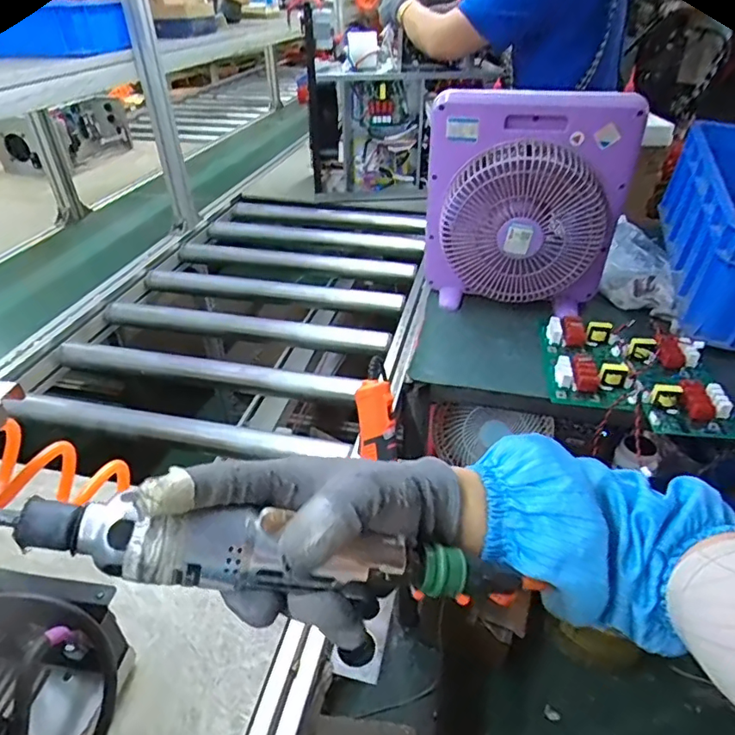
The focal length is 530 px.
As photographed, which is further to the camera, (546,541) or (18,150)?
(18,150)

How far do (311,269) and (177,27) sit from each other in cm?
63.8

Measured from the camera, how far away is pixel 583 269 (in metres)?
0.87

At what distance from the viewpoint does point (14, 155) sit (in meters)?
1.62

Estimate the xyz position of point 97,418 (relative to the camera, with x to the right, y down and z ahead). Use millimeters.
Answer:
(-414, 79, 817)

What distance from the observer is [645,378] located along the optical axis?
0.80m

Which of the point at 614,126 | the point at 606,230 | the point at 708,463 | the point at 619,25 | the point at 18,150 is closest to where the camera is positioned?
the point at 614,126

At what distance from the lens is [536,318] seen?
2.967 feet

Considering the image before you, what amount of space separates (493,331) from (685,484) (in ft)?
1.84

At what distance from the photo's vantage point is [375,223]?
1.43 m

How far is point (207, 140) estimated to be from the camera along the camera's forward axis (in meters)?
1.92

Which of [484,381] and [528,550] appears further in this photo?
[484,381]

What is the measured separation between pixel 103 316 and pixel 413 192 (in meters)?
0.81

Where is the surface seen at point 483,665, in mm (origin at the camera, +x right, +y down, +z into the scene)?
(246, 632, 1128)

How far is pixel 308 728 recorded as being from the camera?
0.50 m

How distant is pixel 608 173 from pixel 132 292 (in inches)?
37.44

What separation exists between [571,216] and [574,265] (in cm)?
8.5

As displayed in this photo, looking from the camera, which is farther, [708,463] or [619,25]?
[708,463]

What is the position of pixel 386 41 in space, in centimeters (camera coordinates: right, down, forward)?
(4.3, -74.9, 122.3)

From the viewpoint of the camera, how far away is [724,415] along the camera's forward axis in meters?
0.72

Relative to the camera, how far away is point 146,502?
230mm

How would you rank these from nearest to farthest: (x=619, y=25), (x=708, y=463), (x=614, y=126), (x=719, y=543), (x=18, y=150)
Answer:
1. (x=719, y=543)
2. (x=614, y=126)
3. (x=619, y=25)
4. (x=708, y=463)
5. (x=18, y=150)

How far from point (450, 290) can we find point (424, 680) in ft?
2.71
